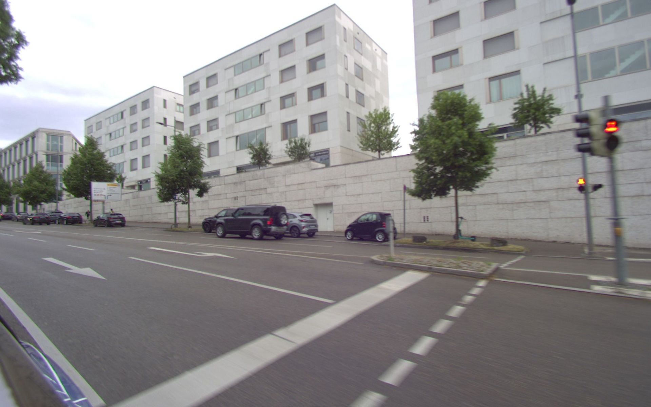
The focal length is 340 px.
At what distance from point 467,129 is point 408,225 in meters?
9.90

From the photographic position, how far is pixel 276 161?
37072mm

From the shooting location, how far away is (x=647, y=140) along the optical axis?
16756 mm

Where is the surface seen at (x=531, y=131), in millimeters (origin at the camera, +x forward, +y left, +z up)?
(20164, -12591, 4133)

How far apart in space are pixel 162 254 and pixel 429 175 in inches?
486

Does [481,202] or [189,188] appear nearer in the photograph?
[481,202]

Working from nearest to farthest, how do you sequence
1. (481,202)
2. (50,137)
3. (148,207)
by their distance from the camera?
(481,202), (148,207), (50,137)

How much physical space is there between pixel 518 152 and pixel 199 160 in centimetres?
2374

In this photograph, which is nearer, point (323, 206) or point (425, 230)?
point (425, 230)

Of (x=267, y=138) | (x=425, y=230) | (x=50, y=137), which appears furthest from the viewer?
(x=50, y=137)

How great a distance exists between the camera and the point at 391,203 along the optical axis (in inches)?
963

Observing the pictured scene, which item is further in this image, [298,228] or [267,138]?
[267,138]

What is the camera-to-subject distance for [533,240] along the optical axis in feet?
63.5

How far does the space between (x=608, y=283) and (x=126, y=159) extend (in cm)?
6479

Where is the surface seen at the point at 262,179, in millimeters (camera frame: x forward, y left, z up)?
(31961, 5442, 2064)

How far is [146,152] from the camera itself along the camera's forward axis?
177ft

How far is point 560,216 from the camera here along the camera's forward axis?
1868 centimetres

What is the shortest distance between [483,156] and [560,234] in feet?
23.7

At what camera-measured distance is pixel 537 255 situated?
13752 millimetres

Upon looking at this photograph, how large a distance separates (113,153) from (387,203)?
57.1 metres

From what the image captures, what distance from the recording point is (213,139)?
44.3m

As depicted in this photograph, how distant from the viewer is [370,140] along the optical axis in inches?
1226

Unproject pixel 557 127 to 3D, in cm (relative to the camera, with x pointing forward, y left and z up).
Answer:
(2294, -1608, 495)
